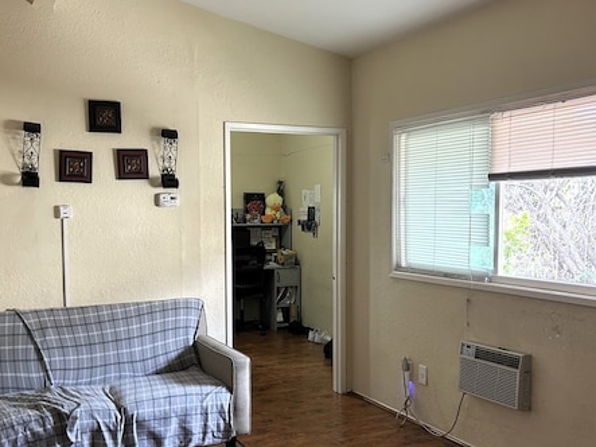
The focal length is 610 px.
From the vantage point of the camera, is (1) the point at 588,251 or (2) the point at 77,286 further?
(2) the point at 77,286

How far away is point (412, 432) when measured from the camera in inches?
147

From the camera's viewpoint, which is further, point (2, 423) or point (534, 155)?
point (534, 155)

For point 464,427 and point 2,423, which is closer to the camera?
point 2,423

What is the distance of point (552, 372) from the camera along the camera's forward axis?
9.91 feet

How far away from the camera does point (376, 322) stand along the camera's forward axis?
14.1 feet

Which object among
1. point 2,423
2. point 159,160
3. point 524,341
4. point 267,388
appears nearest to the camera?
point 2,423

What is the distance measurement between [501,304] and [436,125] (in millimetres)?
1161

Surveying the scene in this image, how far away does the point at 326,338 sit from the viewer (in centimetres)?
609

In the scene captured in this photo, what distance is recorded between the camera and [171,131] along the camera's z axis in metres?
3.85

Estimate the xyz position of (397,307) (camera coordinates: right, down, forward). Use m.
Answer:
(0.66, 0.56, 4.07)

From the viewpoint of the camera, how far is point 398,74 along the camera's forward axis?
13.3ft

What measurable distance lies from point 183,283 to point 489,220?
192cm

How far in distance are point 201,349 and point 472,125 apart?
203 cm

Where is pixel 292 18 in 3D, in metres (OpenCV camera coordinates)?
(-0.04, -1.27, 3.88)

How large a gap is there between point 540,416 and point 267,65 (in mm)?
2721

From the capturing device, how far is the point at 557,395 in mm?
2996

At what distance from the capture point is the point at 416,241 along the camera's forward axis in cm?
397

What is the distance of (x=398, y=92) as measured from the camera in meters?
4.05

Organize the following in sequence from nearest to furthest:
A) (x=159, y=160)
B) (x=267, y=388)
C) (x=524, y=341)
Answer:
1. (x=524, y=341)
2. (x=159, y=160)
3. (x=267, y=388)

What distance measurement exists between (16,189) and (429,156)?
2.46 meters

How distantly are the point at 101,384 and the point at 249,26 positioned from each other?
245cm

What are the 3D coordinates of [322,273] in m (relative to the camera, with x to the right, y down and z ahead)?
(0.25, 0.53, 6.36)
